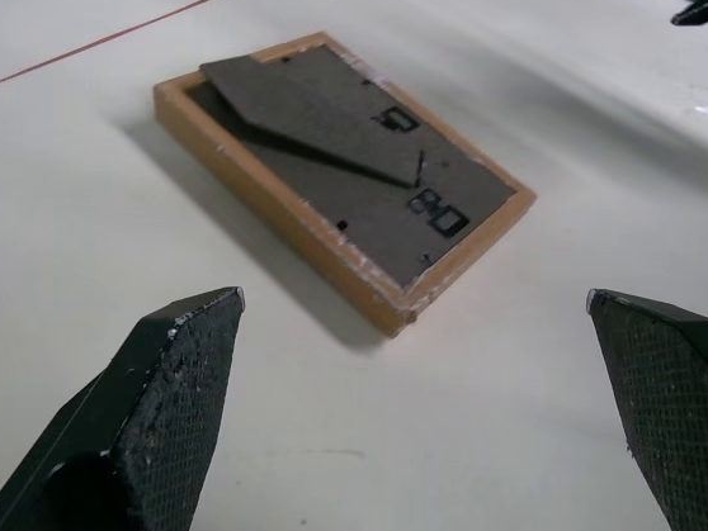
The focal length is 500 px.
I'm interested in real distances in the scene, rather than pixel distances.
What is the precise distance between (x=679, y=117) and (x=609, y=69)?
7.0 centimetres

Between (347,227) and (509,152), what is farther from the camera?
(509,152)

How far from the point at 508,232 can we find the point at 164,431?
0.781 ft

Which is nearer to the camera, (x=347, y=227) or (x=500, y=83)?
(x=347, y=227)

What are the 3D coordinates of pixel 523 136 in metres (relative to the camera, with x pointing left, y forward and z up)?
(-0.110, 0.323, 0.085)

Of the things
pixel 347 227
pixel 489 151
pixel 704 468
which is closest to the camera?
pixel 704 468

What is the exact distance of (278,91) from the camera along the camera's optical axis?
24.4 cm

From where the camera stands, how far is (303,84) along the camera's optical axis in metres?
0.265

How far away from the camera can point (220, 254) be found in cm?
21.7

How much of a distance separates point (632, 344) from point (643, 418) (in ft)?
0.041

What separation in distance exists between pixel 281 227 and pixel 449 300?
0.085 metres

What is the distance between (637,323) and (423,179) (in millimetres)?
169

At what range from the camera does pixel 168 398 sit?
67mm

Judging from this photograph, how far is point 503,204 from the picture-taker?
0.808 ft

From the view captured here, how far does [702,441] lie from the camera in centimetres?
6.5

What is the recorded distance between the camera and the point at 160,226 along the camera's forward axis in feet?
0.716

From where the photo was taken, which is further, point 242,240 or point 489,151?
point 489,151

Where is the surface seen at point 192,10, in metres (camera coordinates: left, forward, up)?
(0.102, 0.318, 0.162)

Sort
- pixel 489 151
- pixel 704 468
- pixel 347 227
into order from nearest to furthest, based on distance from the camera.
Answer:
pixel 704 468 < pixel 347 227 < pixel 489 151

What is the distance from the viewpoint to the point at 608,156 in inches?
13.18

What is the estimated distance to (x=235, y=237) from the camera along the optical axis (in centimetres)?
22.4

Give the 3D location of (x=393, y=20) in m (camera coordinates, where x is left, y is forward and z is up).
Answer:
(-0.030, 0.372, 0.183)

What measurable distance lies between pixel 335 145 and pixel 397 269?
0.069 metres
